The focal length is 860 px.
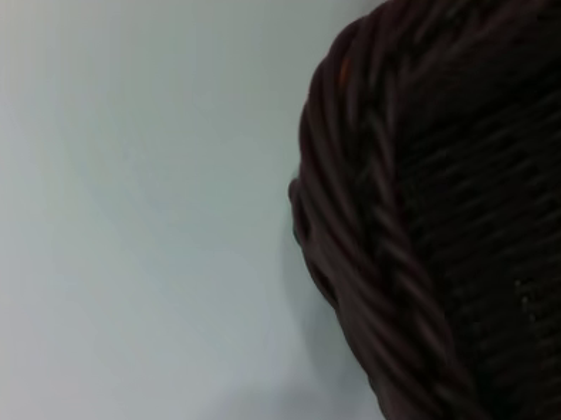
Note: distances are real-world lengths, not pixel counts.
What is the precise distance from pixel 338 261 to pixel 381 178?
1.7 centimetres

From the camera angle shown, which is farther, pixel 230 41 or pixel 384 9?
pixel 230 41

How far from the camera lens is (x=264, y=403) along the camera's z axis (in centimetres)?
25.4

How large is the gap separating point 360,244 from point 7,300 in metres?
0.120

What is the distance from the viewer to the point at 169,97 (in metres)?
0.247

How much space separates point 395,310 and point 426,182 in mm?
108

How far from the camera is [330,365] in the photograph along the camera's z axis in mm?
260

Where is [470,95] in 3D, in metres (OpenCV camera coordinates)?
(0.055, -0.033, 0.247)

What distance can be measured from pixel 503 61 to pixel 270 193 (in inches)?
3.04

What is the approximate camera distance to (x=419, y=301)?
0.505ft

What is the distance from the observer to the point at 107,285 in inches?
9.50

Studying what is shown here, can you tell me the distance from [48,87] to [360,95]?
114 millimetres

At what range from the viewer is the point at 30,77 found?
236 millimetres

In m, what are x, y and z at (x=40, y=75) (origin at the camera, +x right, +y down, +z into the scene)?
(-0.067, -0.037, 0.237)

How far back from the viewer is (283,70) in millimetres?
257

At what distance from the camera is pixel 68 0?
0.784 feet

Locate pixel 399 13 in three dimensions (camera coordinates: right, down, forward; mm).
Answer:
(23, -37, 162)

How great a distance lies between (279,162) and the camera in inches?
10.09

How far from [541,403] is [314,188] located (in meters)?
0.142

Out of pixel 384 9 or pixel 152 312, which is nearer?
pixel 384 9

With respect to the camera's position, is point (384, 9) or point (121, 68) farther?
point (121, 68)
